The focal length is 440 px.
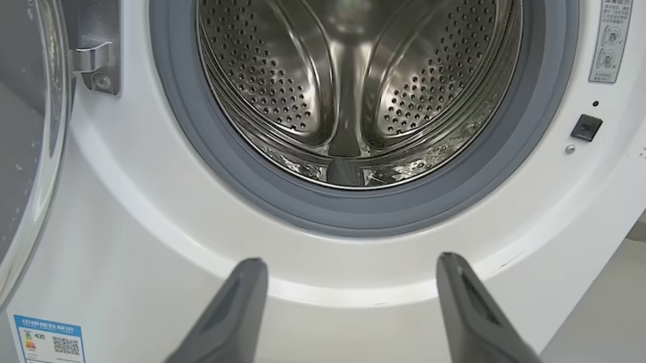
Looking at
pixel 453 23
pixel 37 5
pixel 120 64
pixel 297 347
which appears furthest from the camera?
pixel 453 23

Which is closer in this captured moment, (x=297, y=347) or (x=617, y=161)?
(x=617, y=161)

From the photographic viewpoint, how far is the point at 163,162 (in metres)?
0.382

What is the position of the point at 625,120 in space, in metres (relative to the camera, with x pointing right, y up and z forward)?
(0.259, 0.052, 0.356)

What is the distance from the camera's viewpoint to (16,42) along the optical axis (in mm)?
235

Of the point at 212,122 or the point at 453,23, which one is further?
the point at 453,23

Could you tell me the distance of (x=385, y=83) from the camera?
679 millimetres

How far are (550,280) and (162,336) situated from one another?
15.93 inches

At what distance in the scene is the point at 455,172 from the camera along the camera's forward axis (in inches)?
16.48

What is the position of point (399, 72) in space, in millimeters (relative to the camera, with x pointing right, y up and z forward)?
(117, 166, 671)

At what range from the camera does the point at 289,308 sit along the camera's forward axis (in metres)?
0.447

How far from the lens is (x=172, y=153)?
37.9 cm

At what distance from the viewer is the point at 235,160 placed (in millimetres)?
390

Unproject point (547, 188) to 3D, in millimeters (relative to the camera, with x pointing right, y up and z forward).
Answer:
(211, -7, 397)

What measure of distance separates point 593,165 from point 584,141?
0.027 meters

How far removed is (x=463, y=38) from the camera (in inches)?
25.52

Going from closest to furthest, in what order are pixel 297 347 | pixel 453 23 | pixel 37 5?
pixel 37 5, pixel 297 347, pixel 453 23

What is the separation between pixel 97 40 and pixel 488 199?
1.132ft

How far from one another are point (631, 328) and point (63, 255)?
3.423ft

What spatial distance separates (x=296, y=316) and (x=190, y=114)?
226 millimetres

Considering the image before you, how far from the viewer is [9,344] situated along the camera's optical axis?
564 mm

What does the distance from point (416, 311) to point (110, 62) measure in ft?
1.168
